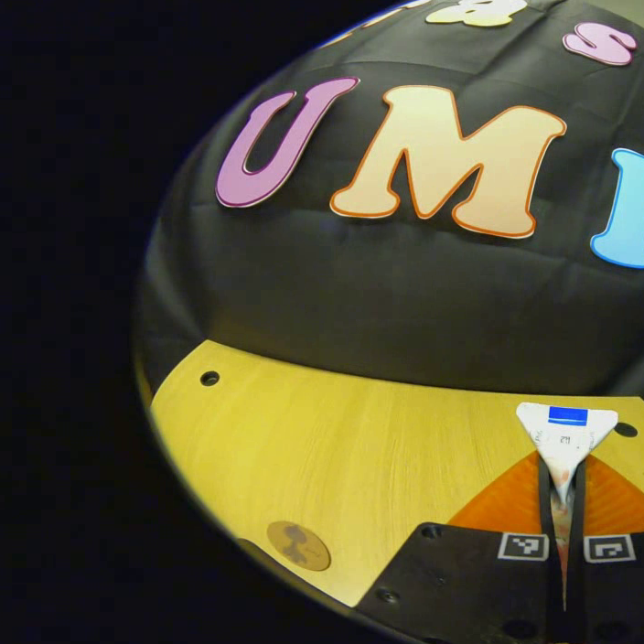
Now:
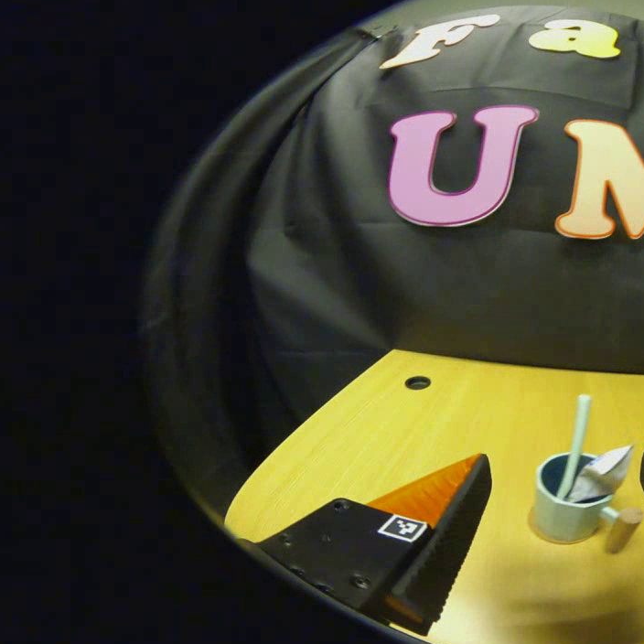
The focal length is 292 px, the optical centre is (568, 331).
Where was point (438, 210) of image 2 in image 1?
[240, 191]
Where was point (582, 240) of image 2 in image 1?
[359, 220]
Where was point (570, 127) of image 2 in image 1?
[390, 93]
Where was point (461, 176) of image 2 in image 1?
[268, 153]
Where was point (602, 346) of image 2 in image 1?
[386, 350]
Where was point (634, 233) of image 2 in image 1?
[424, 212]
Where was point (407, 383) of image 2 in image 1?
[203, 378]
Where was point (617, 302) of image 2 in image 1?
[399, 298]
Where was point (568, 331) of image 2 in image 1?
[347, 331]
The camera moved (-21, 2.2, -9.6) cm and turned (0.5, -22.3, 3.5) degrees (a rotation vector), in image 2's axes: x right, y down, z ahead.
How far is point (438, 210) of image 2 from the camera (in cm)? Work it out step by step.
Match in image 1: (240, 191)
Lens distortion: too large to triangulate
Depth ~ 48.1 cm
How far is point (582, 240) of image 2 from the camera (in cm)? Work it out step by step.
Match in image 1: (359, 220)
Lens distortion: too large to triangulate
Depth ~ 55.6 cm
